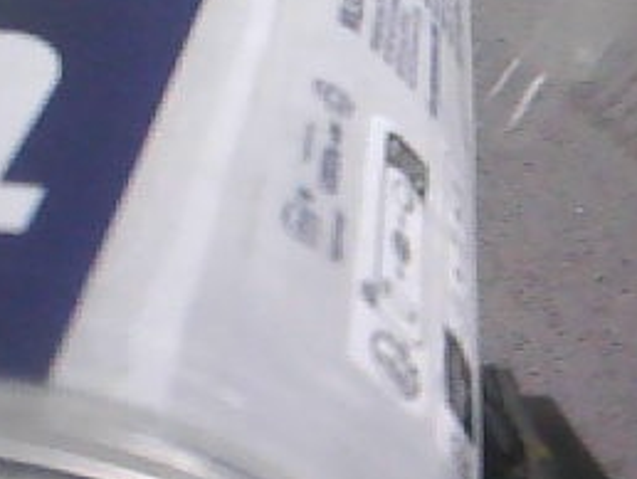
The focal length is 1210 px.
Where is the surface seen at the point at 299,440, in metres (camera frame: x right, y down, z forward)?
(-0.001, 0.015, 0.091)

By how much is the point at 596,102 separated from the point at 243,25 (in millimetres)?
583

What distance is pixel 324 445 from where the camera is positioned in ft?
0.302

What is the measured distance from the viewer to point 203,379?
0.089m

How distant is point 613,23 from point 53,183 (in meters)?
0.708

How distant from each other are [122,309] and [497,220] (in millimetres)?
478

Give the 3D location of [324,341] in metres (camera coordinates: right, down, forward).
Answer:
(0.001, 0.008, 0.099)

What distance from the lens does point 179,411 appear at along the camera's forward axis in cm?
8.6

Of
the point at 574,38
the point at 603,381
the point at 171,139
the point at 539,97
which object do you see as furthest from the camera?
the point at 574,38

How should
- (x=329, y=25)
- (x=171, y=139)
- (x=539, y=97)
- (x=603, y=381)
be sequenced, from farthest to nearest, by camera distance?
(x=539, y=97) > (x=603, y=381) > (x=329, y=25) > (x=171, y=139)

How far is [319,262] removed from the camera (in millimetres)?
105

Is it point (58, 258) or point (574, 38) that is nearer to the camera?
point (58, 258)

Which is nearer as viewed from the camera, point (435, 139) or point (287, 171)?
point (287, 171)

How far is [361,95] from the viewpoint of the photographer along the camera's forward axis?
125mm

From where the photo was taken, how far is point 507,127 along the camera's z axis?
61.7 centimetres

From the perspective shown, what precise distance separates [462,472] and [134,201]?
37 mm

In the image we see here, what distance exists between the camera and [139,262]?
0.094 m

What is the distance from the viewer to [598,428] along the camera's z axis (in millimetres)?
487

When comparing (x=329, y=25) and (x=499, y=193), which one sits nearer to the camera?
(x=329, y=25)

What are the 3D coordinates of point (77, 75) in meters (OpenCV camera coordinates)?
(-0.021, -0.015, 0.110)

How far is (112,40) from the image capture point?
0.115m

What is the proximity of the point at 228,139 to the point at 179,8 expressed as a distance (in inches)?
0.78
